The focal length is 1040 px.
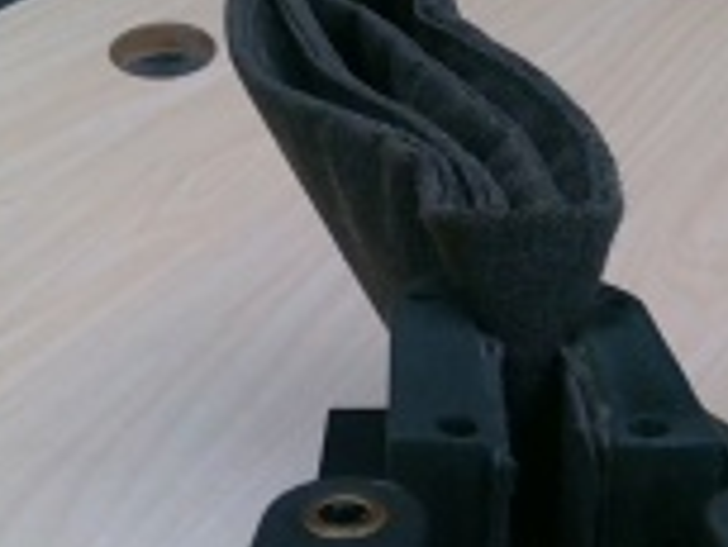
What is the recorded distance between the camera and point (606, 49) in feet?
1.678

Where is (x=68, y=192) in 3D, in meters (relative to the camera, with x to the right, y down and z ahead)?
(-0.117, -0.032, 0.421)

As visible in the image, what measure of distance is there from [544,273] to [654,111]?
0.399m

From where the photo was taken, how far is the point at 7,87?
18.64 inches

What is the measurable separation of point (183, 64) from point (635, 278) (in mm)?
235

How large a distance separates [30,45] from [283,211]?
172 mm

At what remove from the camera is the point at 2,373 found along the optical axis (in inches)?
13.85

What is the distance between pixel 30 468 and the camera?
1.065 ft

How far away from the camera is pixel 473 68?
5.40 inches

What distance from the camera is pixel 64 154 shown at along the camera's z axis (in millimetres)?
440

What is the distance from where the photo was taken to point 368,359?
14.19 inches

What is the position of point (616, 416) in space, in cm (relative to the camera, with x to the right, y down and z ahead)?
(2.1, 1.2, 8.3)

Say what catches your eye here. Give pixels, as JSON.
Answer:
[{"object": "wad", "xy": [440, 145]}]

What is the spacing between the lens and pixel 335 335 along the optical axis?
0.369m

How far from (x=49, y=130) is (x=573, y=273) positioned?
386 mm
